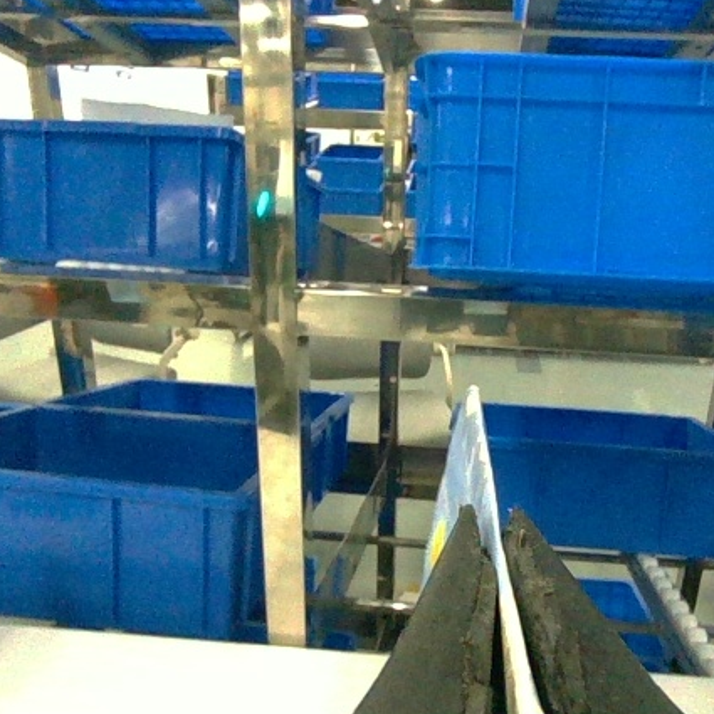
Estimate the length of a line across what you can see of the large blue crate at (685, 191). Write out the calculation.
Real size ≈ 16.5 cm
Endpoints: (682, 290), (690, 62)
Size in pixels = √((690 - 682)² + (290 - 62)²) = 228 px
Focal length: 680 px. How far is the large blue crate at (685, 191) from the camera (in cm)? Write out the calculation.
Depth = focal length · real size / size in pixels = 680 · 16.5 / 228 = 49.2 cm
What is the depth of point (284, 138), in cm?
48.6
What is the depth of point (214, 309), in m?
0.537
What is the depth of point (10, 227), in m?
0.850
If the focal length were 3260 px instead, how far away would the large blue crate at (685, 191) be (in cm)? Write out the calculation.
Depth = focal length · real size / size in pixels = 3260 · 16.5 / 228 = 235.9 cm
